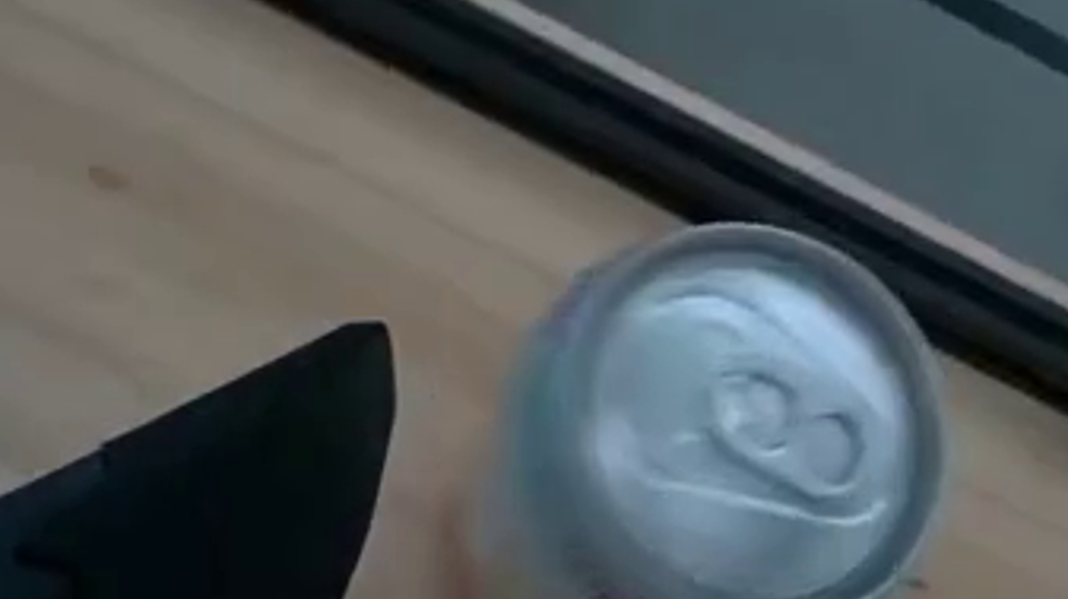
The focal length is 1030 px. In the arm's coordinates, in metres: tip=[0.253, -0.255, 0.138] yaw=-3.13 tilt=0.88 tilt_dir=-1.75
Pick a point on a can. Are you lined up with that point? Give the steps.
Can: pixel (695, 527)
Spot straight below the gripper: (690, 429)
Error right in the image ≈ 0.001 m
Error up in the image ≈ -0.012 m
Image right, in the arm's axes = (cos(yaw), sin(yaw)) = (cos(-3.13), sin(-3.13)) = (-1.000, -0.012)
Image up, in the arm's axes = (-sin(yaw), cos(yaw)) = (0.012, -1.000)
Move = error right × image right + error up × image up = 0.001 × (-1.000, -0.012) + (-0.012) × (0.012, -1.000) = (-0.001, 0.012) m
Target = tip + move = (0.253, -0.255) + (-0.001, 0.012) = (0.252, -0.243) m
Length of the move = √((-0.001)² + 0.012²) = 0.012 m
Lined up (within 0.02 m)? 0.012 < 0.02, so yes
